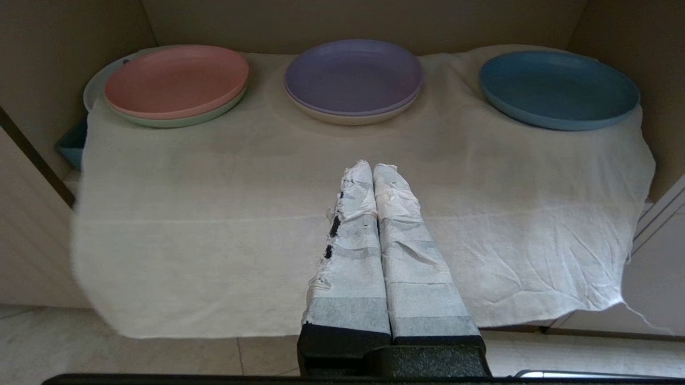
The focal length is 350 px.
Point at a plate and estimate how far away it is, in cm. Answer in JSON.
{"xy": [559, 88], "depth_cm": 49.3}
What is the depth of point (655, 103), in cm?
43.6
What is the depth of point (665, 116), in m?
0.421
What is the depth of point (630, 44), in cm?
48.2
